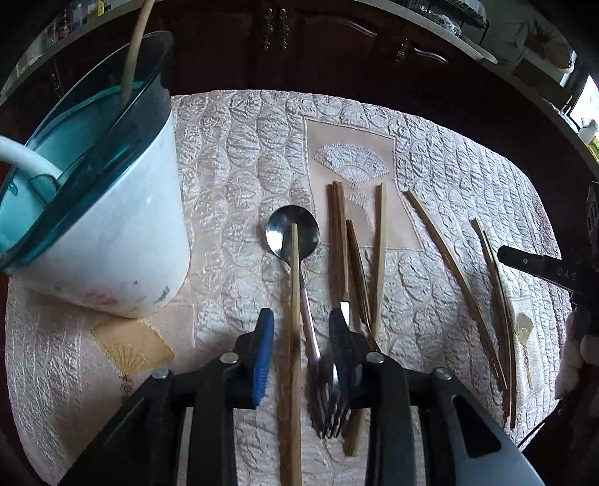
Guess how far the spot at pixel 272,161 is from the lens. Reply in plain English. Somewhere near 19.9 cm.
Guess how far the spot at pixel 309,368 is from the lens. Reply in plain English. Somewhere near 13.4 cm.
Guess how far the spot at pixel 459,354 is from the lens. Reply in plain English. Somewhere near 14.8 cm.
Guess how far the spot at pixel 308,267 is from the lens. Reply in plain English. Somewhere near 16.7 cm.
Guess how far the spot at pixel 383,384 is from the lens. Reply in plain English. Somewhere near 6.5 cm.
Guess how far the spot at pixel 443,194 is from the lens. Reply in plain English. Somewhere near 23.1 cm.
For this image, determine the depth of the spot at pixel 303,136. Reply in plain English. Somewhere near 20.3 cm.
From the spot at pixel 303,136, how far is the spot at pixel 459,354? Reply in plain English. Looks like 24.8 cm.
